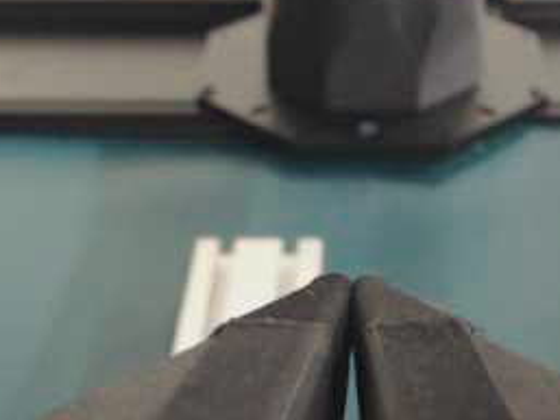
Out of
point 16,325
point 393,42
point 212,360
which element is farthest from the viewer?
point 393,42

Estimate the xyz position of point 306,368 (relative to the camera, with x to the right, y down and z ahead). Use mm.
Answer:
(2, 14, 124)

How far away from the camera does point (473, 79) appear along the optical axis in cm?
77.7

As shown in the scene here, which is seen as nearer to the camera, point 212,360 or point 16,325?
point 212,360

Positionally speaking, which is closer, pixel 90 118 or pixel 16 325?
pixel 16 325

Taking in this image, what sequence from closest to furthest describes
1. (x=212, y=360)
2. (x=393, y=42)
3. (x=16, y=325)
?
(x=212, y=360) → (x=16, y=325) → (x=393, y=42)

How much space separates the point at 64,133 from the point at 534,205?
10.58 inches

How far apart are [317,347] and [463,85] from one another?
25.47 inches

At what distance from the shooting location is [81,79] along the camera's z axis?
0.851m

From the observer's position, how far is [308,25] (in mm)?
733

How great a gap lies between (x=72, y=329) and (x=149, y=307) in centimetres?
3.6

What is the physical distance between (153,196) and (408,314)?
596mm

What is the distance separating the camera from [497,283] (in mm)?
650

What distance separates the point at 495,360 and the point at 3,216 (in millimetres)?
612

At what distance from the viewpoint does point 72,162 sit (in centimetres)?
76.7

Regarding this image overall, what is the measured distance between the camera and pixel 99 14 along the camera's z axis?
0.932 metres

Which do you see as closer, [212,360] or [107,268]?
[212,360]

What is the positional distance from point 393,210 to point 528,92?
126 mm

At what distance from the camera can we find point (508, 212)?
710mm

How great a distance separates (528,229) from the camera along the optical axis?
2.275 feet

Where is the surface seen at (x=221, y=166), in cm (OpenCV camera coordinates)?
(-3.2, -2.4, 76.1)

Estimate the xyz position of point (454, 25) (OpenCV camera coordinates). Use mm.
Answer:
(93, -99, 738)

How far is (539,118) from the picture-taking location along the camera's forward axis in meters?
0.801
